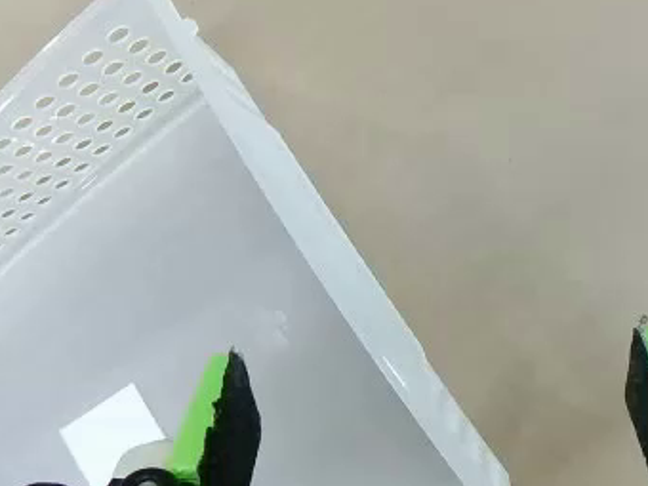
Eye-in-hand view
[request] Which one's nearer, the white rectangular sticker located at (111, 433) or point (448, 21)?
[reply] Point (448, 21) is nearer the lens.
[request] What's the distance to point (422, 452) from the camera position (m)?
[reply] It's roughly 0.25 meters from the lens.
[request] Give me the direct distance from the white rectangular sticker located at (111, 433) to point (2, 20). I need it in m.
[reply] Just about 0.20 meters.
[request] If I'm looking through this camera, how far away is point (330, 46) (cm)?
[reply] Roughly 26 centimeters.
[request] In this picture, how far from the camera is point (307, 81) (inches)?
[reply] Roughly 10 inches from the viewpoint.
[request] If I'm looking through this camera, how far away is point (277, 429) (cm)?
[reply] The camera is 26 centimeters from point (277, 429).
